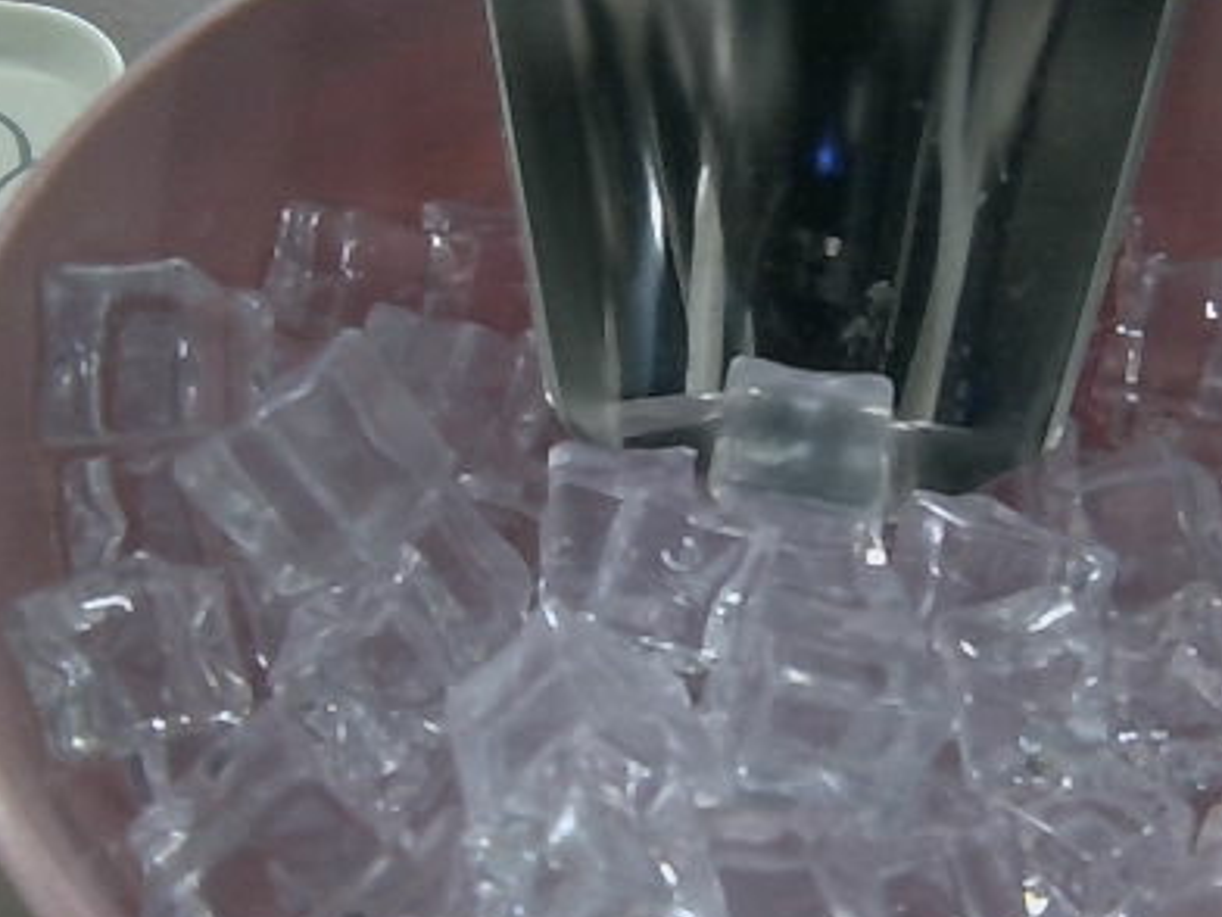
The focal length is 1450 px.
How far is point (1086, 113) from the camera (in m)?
0.189
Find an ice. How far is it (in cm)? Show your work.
Location: (157, 354)
Opposite edges: (45, 352), (269, 352)
Size in the image = 269 - 45 = 224 px
Physical size ~ 2.9 cm
Depth = focal length * physical size / size in the image = 1450 * 2.9 / 224 = 18.8 cm
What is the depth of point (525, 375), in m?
0.206
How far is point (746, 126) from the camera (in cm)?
19.0
